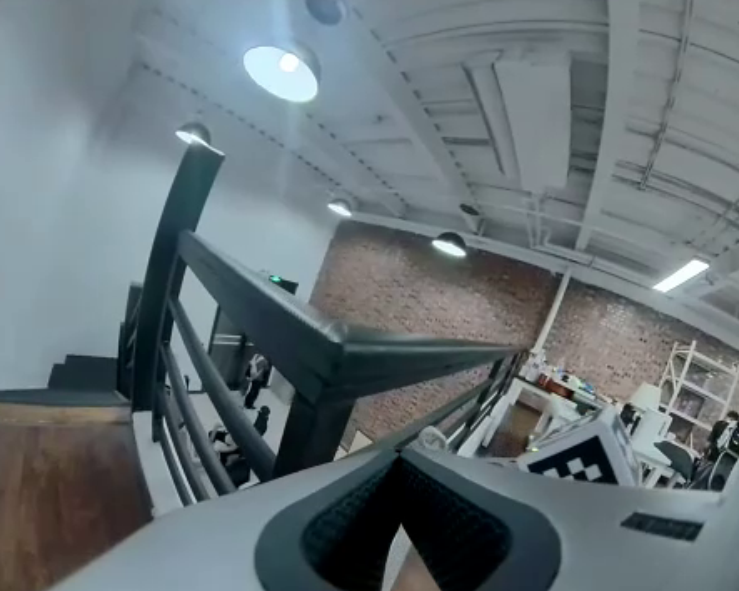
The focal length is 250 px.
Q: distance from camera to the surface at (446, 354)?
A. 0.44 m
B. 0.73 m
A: A
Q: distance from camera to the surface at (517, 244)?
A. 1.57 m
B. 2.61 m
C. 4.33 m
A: C
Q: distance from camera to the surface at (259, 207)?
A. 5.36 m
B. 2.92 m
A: A
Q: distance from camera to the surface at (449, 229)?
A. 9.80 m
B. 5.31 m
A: B
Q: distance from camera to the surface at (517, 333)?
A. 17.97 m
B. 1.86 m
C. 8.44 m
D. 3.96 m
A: D
